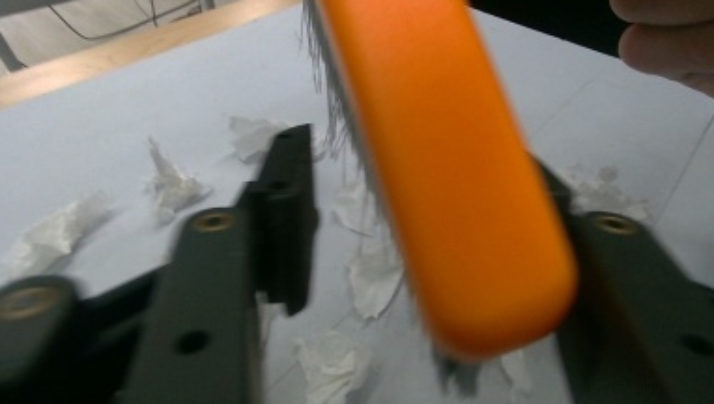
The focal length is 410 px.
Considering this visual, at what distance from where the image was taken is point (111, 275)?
0.678ft

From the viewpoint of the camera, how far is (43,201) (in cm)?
24.0

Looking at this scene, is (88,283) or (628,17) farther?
(88,283)

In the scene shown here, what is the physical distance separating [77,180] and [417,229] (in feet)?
0.85

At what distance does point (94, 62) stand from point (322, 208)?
0.31 meters

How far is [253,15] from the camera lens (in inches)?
18.36

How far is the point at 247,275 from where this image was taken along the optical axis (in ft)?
0.23

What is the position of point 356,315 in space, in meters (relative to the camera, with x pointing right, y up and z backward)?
(0.000, -0.054, -0.194)

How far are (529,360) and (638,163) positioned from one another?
0.581ft

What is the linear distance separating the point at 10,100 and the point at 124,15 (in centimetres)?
183.7

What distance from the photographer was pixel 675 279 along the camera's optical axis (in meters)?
0.07

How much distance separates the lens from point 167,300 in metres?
0.06

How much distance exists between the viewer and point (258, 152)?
269 millimetres

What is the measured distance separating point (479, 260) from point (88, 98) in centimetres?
34.9

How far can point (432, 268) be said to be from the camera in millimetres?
69

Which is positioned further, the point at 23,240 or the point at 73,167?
the point at 73,167

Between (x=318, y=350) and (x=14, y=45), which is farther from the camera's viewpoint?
(x=14, y=45)

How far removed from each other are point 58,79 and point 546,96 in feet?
1.41

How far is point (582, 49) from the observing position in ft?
1.26

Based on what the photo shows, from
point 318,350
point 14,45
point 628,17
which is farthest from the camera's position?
point 14,45

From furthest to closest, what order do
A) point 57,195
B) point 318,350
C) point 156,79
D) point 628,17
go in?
1. point 156,79
2. point 57,195
3. point 318,350
4. point 628,17

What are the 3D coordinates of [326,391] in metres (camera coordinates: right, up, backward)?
(-0.013, -0.078, -0.168)

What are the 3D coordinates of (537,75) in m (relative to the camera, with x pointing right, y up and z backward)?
(0.158, 0.111, -0.350)
